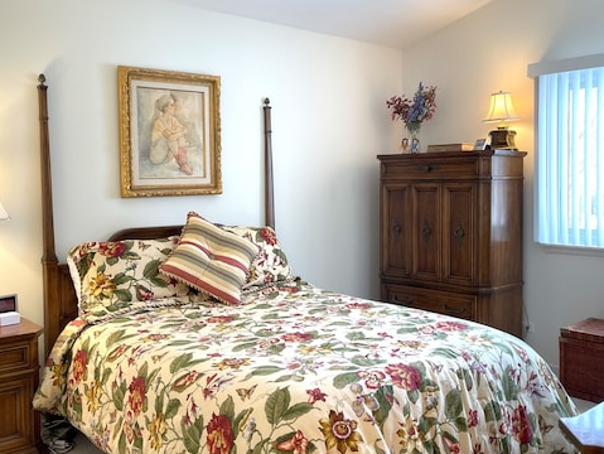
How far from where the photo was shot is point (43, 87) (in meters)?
3.20

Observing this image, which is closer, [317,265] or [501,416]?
[501,416]

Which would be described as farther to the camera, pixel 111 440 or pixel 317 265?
pixel 317 265

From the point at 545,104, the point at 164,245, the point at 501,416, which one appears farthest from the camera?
the point at 545,104

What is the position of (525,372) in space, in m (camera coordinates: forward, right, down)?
(2.58, 0.92, 0.60)

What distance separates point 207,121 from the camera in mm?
3852

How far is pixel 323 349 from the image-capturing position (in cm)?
240

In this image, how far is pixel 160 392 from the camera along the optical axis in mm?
2303

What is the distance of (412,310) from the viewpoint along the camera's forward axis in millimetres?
3098

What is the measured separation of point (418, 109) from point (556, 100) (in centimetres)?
100

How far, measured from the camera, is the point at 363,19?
432 cm

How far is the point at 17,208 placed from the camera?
3199 mm

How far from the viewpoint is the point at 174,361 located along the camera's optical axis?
236 centimetres

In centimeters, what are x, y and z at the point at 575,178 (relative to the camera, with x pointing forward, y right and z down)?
(395, 175, -31)

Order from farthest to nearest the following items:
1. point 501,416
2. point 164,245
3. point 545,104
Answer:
point 545,104, point 164,245, point 501,416

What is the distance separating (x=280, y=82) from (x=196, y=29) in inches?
27.6

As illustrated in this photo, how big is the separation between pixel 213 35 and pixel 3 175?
153 cm

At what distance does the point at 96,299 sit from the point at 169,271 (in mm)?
380

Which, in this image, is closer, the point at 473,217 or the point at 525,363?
the point at 525,363

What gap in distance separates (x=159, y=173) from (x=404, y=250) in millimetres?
1784

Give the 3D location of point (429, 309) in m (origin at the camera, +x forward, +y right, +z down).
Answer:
(4.24, 0.87, 0.56)

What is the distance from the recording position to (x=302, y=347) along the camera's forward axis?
2.44 meters

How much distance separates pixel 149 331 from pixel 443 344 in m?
1.26
